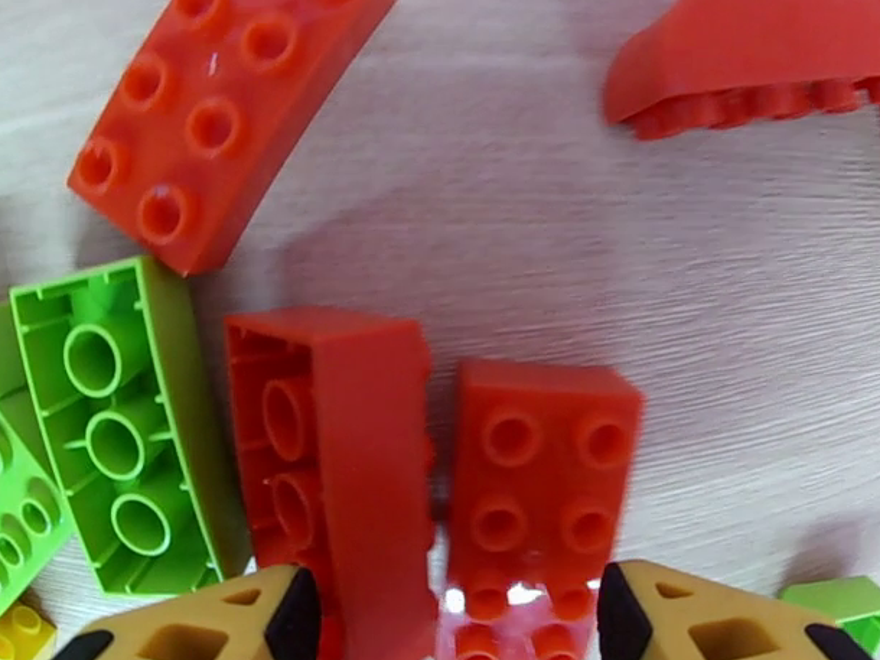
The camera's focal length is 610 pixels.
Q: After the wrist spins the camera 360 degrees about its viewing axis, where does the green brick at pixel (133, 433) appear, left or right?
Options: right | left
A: left
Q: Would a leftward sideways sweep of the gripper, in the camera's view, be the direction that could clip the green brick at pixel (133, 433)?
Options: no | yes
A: yes
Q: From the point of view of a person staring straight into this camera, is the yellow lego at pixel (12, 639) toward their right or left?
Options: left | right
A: right
